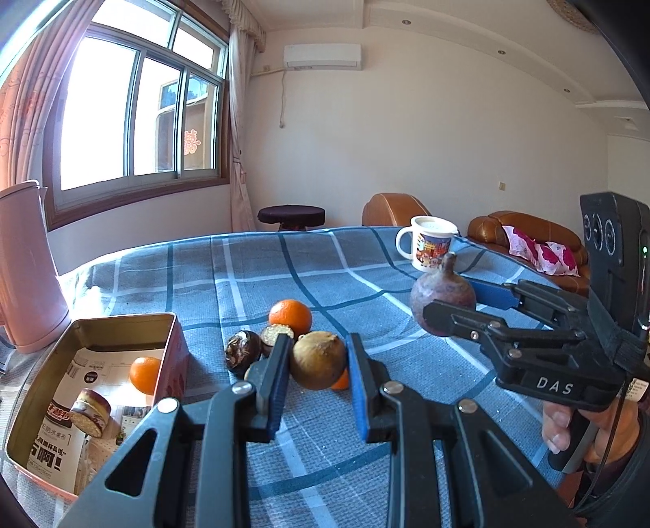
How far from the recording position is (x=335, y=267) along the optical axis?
0.457 metres

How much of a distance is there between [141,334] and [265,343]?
14.3cm

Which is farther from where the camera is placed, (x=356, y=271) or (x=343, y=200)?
(x=343, y=200)

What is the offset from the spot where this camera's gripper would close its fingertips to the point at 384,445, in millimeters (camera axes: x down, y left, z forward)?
(90, -50, 19)

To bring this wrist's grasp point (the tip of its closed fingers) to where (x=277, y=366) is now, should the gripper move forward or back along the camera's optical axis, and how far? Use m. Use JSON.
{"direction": "back", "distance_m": 0.039}

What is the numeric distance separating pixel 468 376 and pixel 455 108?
9.373 feet

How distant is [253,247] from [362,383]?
38.6cm

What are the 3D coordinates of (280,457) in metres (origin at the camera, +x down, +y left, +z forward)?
(0.127, 0.026, 0.141)

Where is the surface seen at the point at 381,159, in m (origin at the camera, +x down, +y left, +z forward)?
(-1.201, -0.646, 2.257)

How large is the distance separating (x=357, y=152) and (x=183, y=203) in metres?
1.708

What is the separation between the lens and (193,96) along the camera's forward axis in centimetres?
146.9

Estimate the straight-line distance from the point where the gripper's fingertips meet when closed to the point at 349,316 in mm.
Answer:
196

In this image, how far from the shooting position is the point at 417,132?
2.081m

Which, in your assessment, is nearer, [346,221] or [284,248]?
[284,248]

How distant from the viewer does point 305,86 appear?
2010mm

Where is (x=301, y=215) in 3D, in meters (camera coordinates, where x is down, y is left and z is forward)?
(-0.524, 0.137, 2.037)

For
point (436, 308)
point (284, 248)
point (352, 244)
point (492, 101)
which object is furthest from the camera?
point (492, 101)

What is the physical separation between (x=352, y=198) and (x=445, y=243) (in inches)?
85.10

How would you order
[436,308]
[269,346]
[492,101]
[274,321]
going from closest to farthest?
[436,308] < [269,346] < [274,321] < [492,101]

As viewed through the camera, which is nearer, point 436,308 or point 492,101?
point 436,308

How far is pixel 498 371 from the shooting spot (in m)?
0.089

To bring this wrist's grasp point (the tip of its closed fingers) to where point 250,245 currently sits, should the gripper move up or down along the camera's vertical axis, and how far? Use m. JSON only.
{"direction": "up", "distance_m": 0.093}

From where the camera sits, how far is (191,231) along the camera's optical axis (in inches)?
67.40

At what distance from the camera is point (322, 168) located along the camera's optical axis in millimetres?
2369

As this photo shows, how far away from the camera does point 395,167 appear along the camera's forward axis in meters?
2.272

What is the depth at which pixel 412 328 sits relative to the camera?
291 millimetres

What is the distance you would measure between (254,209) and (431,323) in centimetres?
265.3
